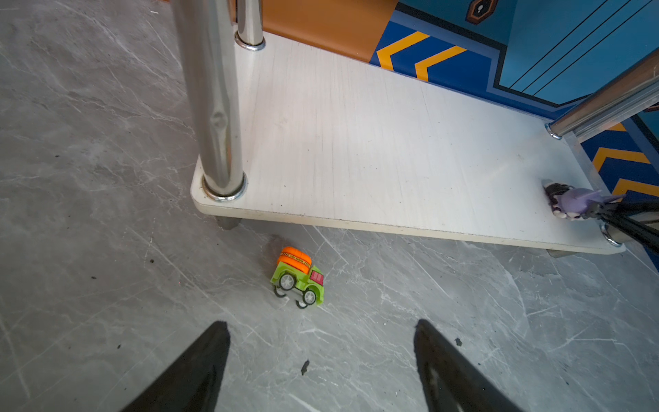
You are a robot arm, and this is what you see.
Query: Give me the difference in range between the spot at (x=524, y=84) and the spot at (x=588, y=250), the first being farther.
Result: 216mm
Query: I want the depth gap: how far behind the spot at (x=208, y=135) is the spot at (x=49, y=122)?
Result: 96mm
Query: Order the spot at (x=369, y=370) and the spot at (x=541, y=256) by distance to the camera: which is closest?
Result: The spot at (x=369, y=370)
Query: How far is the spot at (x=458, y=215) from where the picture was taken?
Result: 227mm
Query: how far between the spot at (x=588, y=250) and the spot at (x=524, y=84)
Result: 380mm
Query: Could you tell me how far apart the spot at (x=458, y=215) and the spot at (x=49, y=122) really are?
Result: 393mm
